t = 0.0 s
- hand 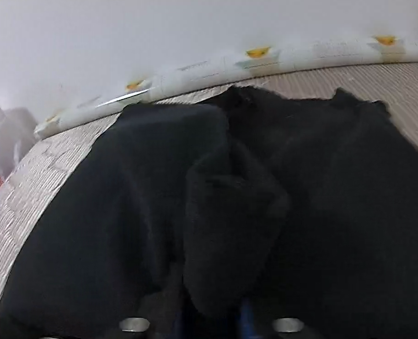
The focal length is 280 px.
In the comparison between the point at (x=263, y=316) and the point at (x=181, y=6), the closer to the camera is the point at (x=263, y=316).
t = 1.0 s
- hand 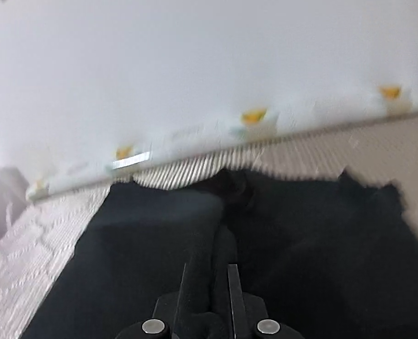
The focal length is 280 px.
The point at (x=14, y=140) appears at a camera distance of 56.8 cm.
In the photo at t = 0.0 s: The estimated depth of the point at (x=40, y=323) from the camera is 13.4 cm.
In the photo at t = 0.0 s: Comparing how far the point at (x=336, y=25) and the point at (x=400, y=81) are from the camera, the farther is the point at (x=336, y=25).
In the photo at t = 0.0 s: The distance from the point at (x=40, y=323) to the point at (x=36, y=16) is 63.5 cm.
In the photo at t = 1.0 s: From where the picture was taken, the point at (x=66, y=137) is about 55.0 cm away.
